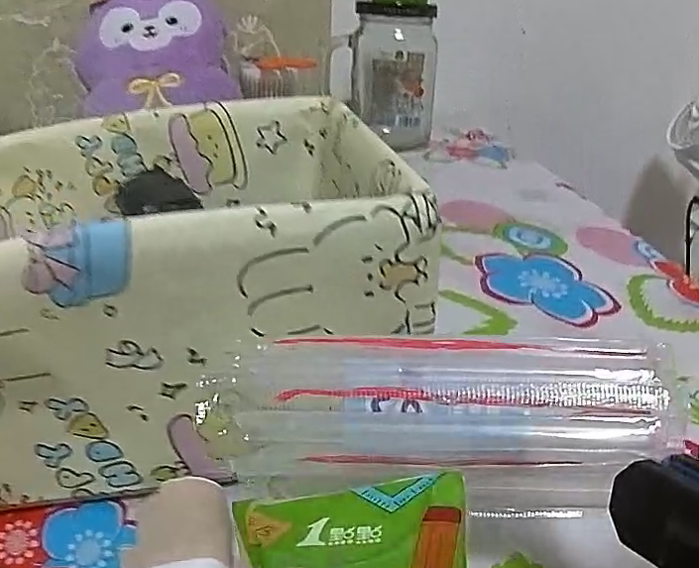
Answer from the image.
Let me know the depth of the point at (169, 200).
24.8 centimetres
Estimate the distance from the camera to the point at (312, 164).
29.4 centimetres
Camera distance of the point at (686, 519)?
9.5 centimetres
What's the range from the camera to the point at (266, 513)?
11.6 centimetres
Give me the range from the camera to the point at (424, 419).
12.5 centimetres
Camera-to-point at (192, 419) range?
17.3 centimetres
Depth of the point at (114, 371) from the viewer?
15.9 centimetres
